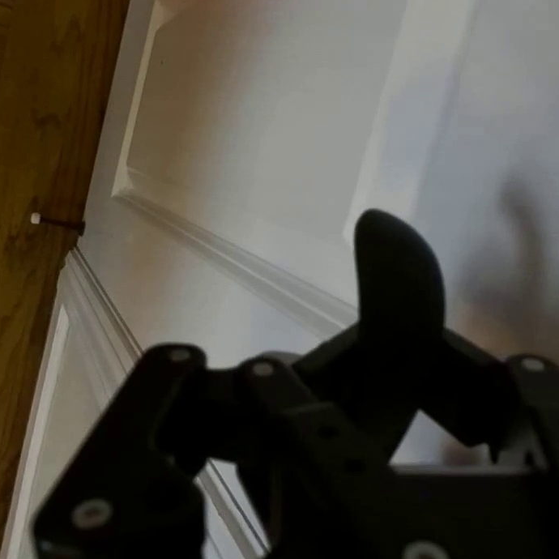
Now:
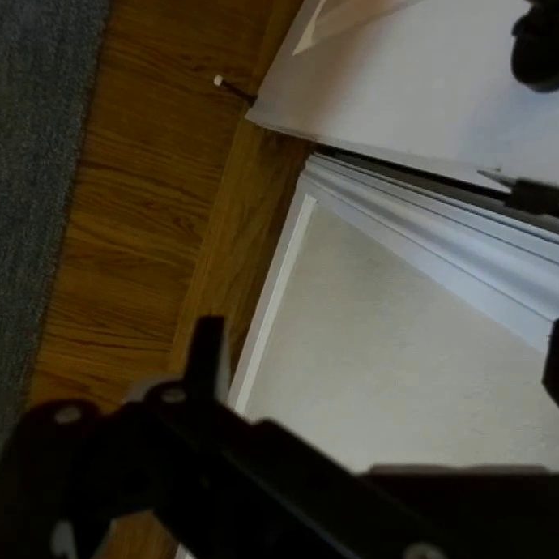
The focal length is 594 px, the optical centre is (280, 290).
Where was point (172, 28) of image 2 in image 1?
out of view
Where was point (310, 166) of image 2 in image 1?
[68, 266]
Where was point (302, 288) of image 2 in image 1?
[58, 424]
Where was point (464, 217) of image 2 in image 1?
hidden
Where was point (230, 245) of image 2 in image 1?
out of view
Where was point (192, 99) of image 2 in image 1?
out of view
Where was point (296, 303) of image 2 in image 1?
[55, 439]
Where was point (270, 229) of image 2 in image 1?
[32, 337]
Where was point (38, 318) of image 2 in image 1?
out of view
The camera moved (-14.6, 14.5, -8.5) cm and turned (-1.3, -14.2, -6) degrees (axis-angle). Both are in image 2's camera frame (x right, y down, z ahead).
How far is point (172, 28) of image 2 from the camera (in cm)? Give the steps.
Same point in image 1: out of view, so can't triangulate
Estimated depth ≈ 103.1 cm
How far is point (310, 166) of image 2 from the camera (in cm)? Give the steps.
Same point in image 1: (68, 266)
Lens distortion: small
Without the rotation = (68, 266) rotated by (1.3, 14.2, 6) degrees = (227, 241)
Shift in x = 227 − 310 = -83 px
Pixels from centre = 227 − 280 = -53 px
Depth = (focal length × move right − pixels from centre × move ahead) / shift = (594 × (-14.6) − (-53) × (-8.5)) / (-83) = (-8672.4 − 450.5) / (-83) = -9122.9 / (-83) = 109.9 cm
